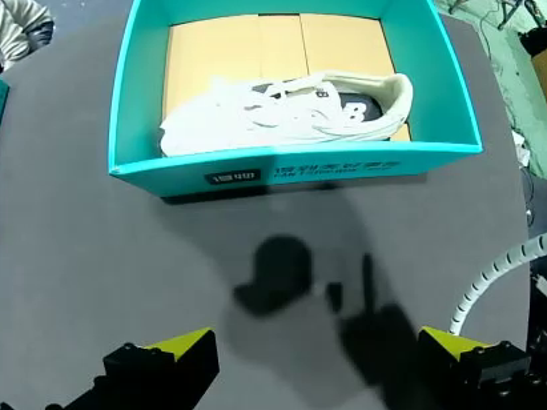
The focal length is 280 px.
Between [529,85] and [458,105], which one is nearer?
[458,105]

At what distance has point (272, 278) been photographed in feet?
1.141

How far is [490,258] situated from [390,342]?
232 millimetres

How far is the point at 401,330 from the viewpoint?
1.140 feet

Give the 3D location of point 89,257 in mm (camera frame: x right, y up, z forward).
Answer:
(-267, -66, 338)

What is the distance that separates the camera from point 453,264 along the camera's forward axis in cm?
36.4

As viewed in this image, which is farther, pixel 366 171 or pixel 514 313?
pixel 514 313

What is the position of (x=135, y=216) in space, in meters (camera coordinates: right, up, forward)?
(-0.187, -0.011, 0.348)

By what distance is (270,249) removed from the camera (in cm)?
35.2

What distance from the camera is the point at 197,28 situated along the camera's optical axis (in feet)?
1.234

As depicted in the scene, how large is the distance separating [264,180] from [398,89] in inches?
7.09

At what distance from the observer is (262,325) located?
34.0cm

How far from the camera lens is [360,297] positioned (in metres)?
0.351

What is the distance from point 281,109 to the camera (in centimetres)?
27.1

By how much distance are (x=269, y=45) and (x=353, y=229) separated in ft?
0.975

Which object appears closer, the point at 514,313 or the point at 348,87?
the point at 348,87

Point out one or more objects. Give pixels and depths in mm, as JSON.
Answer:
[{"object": "white shoe", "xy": [285, 112], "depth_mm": 269}]

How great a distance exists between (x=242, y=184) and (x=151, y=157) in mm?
117
